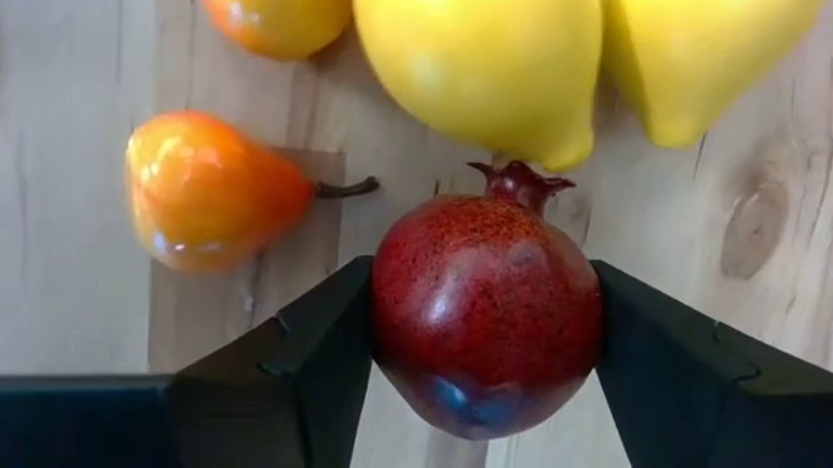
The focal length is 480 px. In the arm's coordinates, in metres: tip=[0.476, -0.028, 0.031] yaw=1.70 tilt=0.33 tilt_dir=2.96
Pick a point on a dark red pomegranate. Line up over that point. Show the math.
Dark red pomegranate: at (486, 321)
Where the gripper would land: (482, 289)
Error right in the image ~ -0.006 m
Error up in the image ~ 0.002 m
Image right, in the arm's axes = (cos(yaw), sin(yaw)) = (cos(1.70), sin(1.70)) = (-0.129, 0.992)
Image up, in the arm's axes = (-sin(yaw), cos(yaw)) = (-0.992, -0.129)
Move = error right * image right + error up * image up = -0.006 * (-0.129, 0.992) + 0.002 * (-0.992, -0.129) = (-0.001, -0.006) m
Target = tip + move = (0.476, -0.028) + (-0.001, -0.006) = (0.475, -0.034) m
Length of the move = sqrt((-0.001)**2 + (-0.006)**2) = 0.006 m
Already lined up (within 0.02 m)? 0.006 < 0.02, so yes
